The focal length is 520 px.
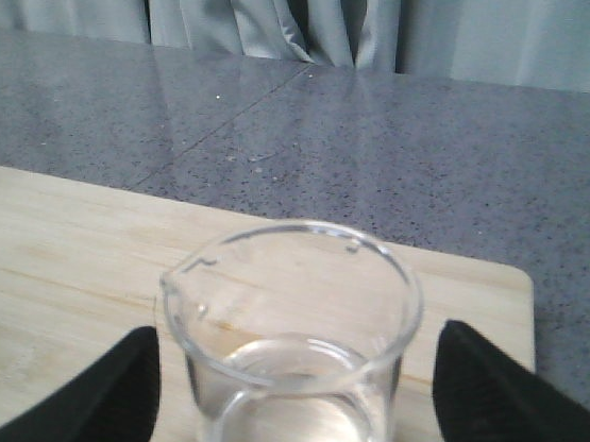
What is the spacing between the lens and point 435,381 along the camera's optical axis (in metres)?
0.120

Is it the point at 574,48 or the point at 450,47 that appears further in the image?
the point at 450,47

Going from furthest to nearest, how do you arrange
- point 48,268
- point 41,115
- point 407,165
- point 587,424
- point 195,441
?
point 41,115 > point 407,165 > point 48,268 > point 195,441 > point 587,424

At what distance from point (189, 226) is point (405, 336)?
0.364ft

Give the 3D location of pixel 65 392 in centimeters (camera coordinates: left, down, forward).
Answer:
(3.7, 2.8, 8.6)

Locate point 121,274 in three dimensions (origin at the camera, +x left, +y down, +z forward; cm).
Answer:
(6.7, 2.1, 20.3)

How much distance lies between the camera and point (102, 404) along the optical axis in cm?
8.6

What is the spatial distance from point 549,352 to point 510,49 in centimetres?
36.7

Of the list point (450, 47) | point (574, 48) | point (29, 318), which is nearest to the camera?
point (29, 318)

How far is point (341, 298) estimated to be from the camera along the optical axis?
0.556 feet

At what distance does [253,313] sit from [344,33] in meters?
0.422

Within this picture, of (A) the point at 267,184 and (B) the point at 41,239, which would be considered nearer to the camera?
(B) the point at 41,239

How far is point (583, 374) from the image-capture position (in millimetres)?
182

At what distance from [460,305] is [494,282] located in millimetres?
21

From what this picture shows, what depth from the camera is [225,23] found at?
1.863ft

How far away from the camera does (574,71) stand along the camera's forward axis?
45.5 centimetres

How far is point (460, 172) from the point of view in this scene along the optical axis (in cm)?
32.1

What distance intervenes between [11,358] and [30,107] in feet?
1.019

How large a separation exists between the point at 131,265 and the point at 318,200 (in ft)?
0.384

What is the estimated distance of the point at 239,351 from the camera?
0.450ft

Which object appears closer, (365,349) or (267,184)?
(365,349)

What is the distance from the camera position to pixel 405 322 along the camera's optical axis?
0.179 m

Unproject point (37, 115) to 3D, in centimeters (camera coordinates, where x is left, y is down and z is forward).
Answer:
(19.7, -8.1, 40.5)
